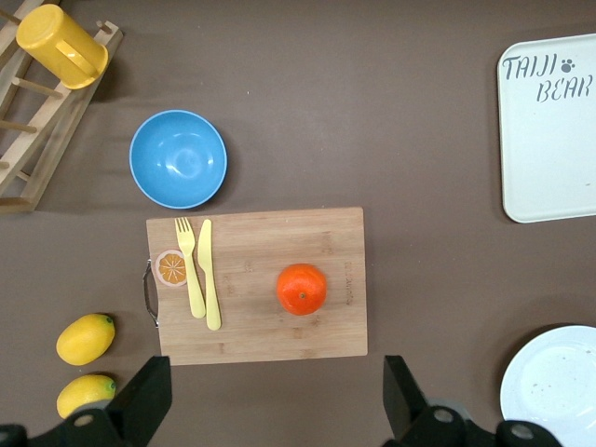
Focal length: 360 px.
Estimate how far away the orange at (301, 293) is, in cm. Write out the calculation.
Physical size ≈ 7.2 cm
Edges: (301, 264), (301, 315)
Size in the image = 315 − 264 = 51 px
Distance from the camera = focal length × physical size ÷ size in the image = 360 × 7.2 ÷ 51 = 50.8 cm
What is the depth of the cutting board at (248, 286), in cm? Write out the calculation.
Physical size ≈ 32.2 cm
Edges: (158, 290), (365, 282)
Size in the image = √((365 − 158)² + (290 − 282)²) = 207 px
Distance from the camera = focal length × physical size ÷ size in the image = 360 × 32.2 ÷ 207 = 56.0 cm
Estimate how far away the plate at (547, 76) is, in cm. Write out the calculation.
Physical size ≈ 26.6 cm
Edges: (546, 40), (546, 220)
Size in the image = 220 − 40 = 180 px
Distance from the camera = focal length × physical size ÷ size in the image = 360 × 26.6 ÷ 180 = 53.2 cm
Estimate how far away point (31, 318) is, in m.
0.578
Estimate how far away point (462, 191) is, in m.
0.554
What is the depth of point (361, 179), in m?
0.551
